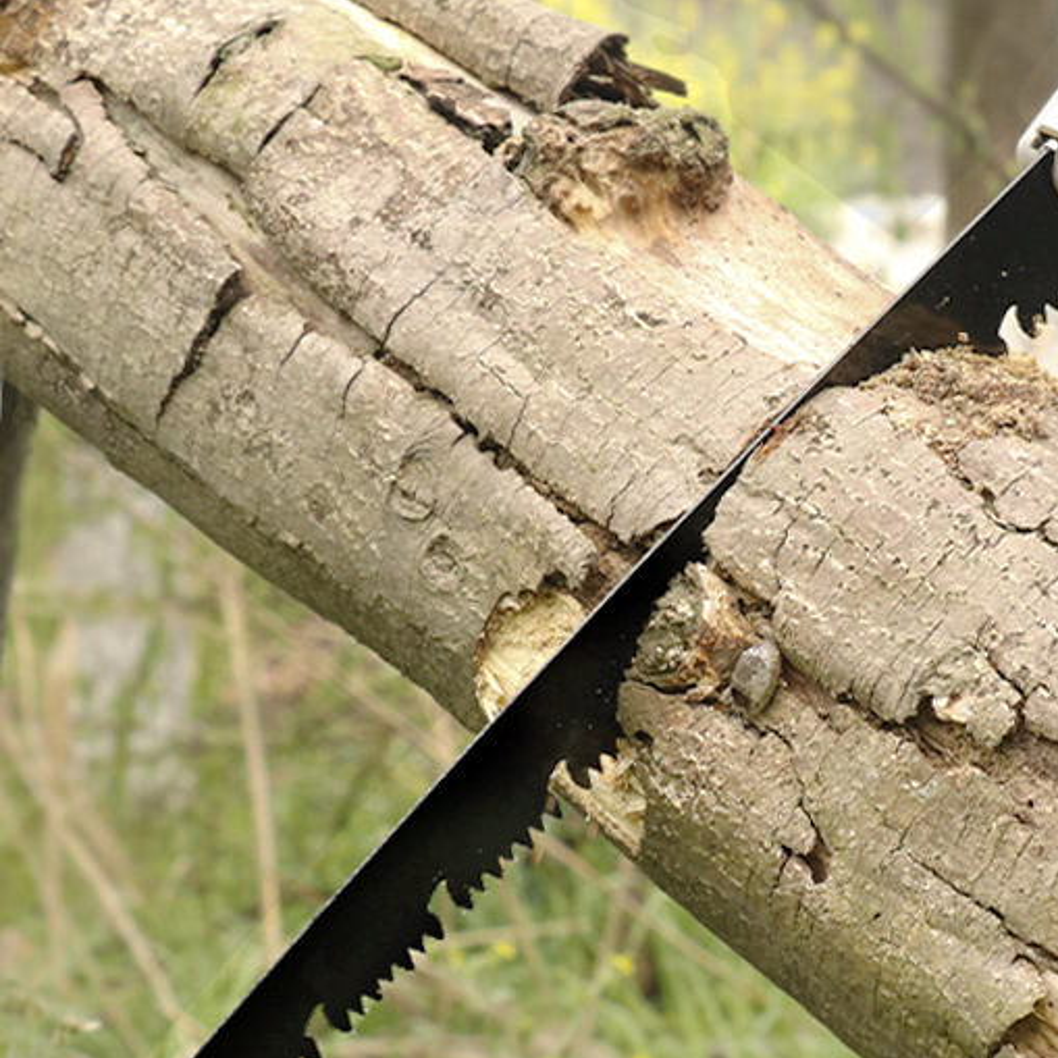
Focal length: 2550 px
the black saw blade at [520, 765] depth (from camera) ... 0.43 metres
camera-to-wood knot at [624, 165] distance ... 0.45 metres
